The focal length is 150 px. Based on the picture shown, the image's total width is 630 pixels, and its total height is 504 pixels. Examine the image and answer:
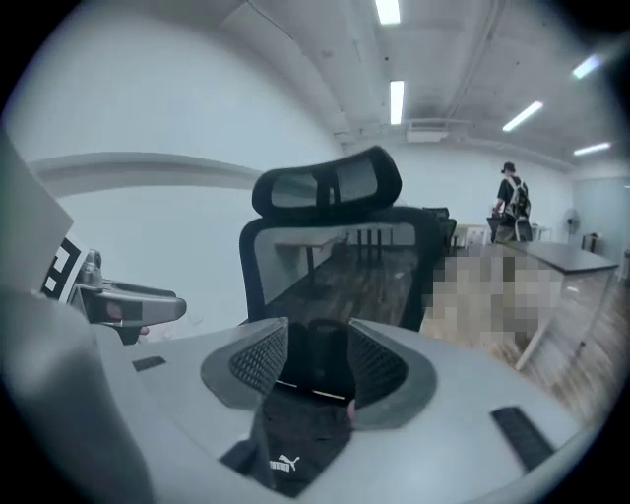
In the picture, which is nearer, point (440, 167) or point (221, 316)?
point (221, 316)

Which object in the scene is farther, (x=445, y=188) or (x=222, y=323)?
(x=445, y=188)

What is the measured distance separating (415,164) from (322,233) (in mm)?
4140

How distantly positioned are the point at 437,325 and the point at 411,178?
3.459 metres

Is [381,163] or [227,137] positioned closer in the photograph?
[381,163]

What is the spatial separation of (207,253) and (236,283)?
386 mm

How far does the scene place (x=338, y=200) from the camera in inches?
12.94

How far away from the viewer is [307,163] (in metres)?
2.033

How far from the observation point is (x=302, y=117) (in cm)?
184.0

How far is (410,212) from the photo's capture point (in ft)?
0.894

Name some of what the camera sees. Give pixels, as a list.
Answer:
- bag (290, 433)

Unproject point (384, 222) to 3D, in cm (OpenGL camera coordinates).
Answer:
(14.6, 5.7, -29.8)

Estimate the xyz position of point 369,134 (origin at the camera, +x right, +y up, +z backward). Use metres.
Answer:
(1.329, 2.862, -3.022)

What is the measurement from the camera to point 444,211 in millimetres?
1325

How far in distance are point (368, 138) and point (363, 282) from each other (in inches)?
172.51

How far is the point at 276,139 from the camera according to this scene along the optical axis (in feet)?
4.645

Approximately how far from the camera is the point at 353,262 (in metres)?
0.331

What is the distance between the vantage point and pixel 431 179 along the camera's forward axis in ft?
9.521
